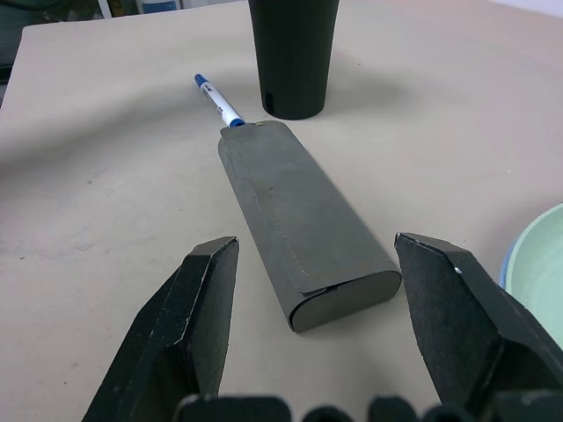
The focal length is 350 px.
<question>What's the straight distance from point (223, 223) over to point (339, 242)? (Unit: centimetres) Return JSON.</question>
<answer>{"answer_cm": 7.9}</answer>
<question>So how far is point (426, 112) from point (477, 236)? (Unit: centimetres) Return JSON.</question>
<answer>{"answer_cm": 15.0}</answer>
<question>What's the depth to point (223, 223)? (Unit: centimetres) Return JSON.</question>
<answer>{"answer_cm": 21.0}</answer>
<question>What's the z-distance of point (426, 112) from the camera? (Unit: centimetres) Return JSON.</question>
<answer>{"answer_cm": 30.5}</answer>
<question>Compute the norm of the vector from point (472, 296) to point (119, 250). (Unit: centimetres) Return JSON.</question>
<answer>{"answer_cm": 18.1}</answer>
